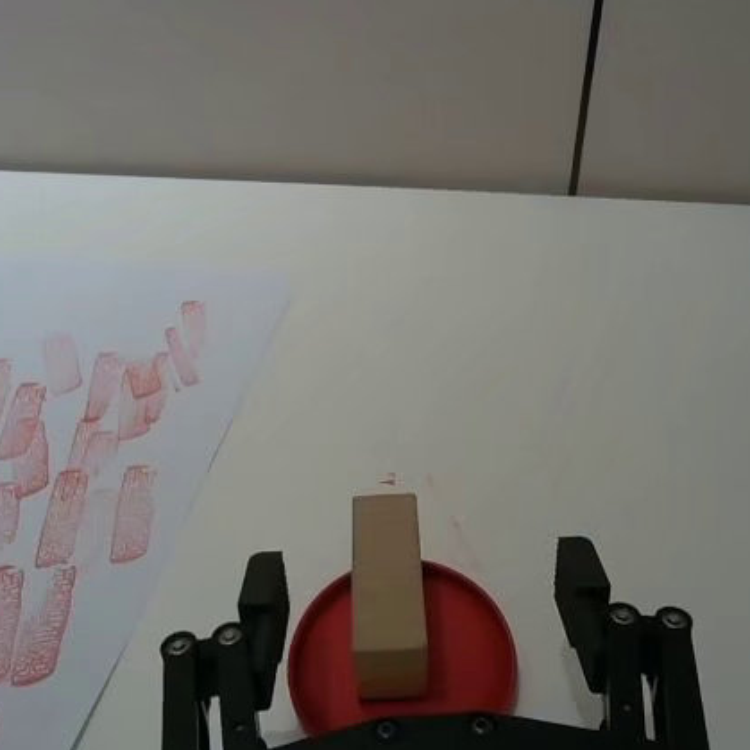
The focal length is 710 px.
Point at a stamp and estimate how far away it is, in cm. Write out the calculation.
Pixel: (389, 595)
Opposite edges: (381, 495), (393, 699)
Span in pixels = √((393 - 381)² + (699 - 495)²) = 204 px
Physical span ≈ 5.4 cm
Distance from the camera = focal length · physical span / span in pixels = 710 · 5.4 / 204 = 18.8 cm
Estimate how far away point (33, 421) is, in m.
0.282
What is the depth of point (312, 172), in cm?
40.4
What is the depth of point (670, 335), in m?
0.303
